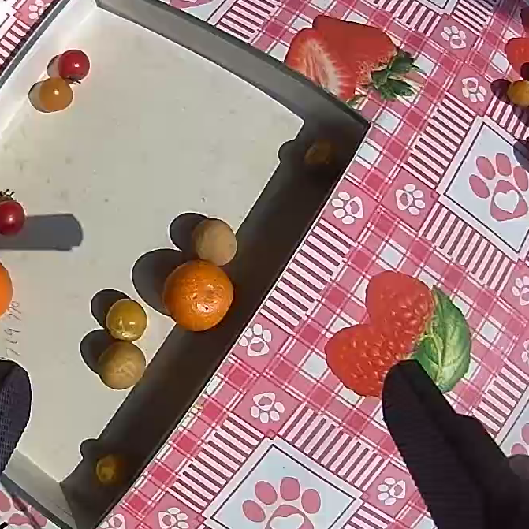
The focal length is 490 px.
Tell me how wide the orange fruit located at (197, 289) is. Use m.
Approximately 0.037 m.
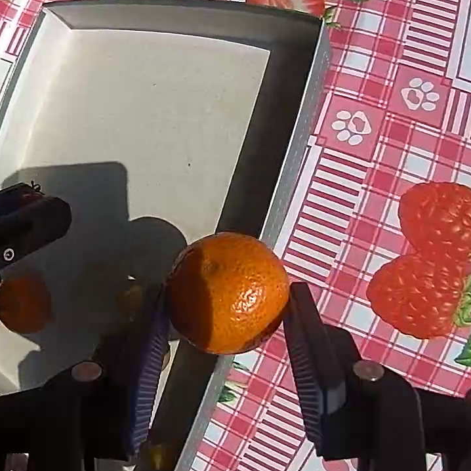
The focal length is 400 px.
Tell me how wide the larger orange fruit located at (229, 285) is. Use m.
Approximately 0.035 m.
